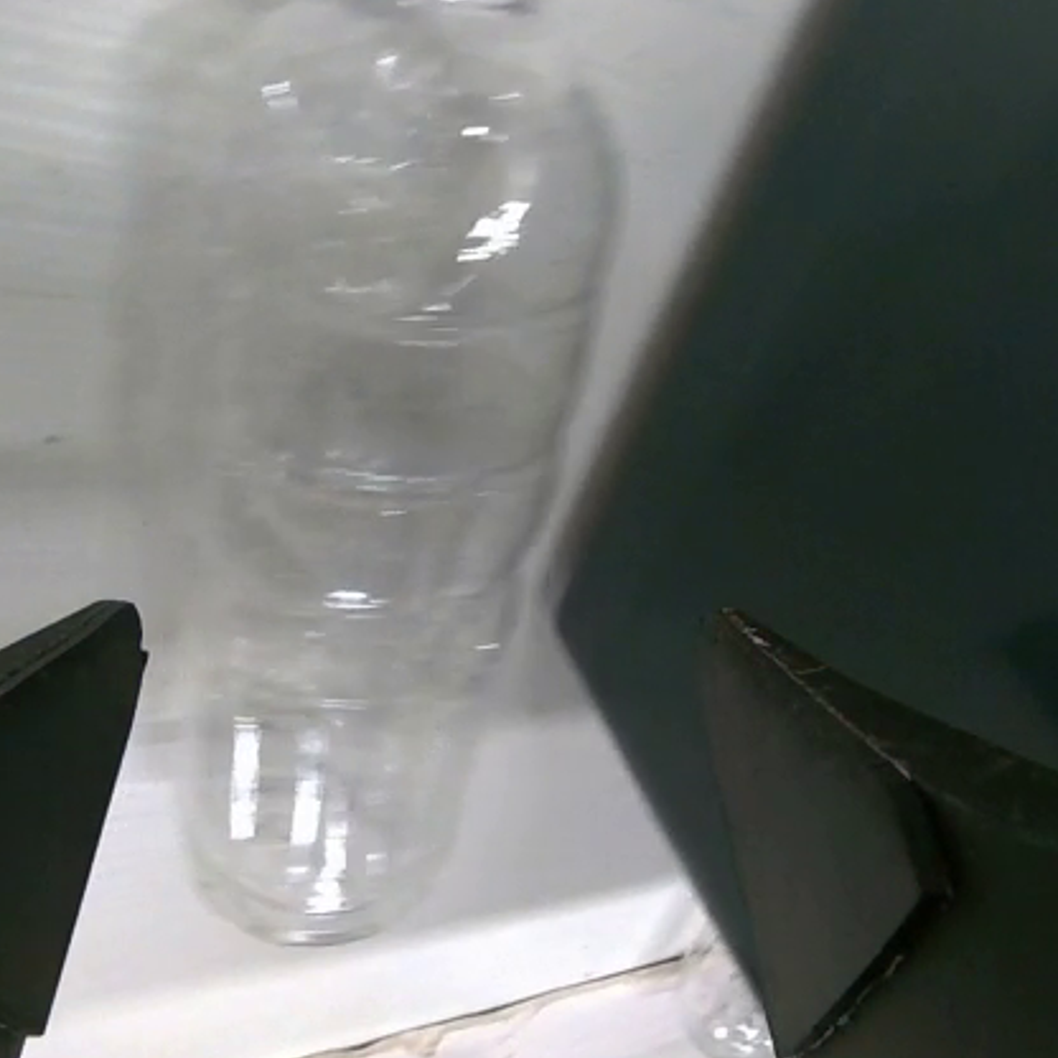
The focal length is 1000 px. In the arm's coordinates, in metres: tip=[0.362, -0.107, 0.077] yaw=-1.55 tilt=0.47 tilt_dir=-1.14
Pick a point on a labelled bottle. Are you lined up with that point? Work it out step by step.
Labelled bottle: pixel (398, 202)
Going straight down, the gripper lands at: (280, 399)
Offset right in the picture ≈ 0.026 m
Offset up in the picture ≈ 0.036 m
Picture right, in the arm's axes = (cos(yaw), sin(yaw)) = (cos(-1.55), sin(-1.55)) = (0.021, -1.000)
Picture up, in the arm's axes = (-sin(yaw), cos(yaw)) = (1.000, 0.021)
Move = offset right × picture right + offset up × picture up = 0.026 × (0.021, -1.000) + 0.036 × (1.000, 0.021) = (0.037, -0.025) m
Target = tip + move = (0.362, -0.107) + (0.037, -0.025) = (0.399, -0.132) m
Distance to move = √(0.037² + (-0.025)²) = 0.045 m
Lined up (within 0.02 m)? 0.045 ≥ 0.02, so no
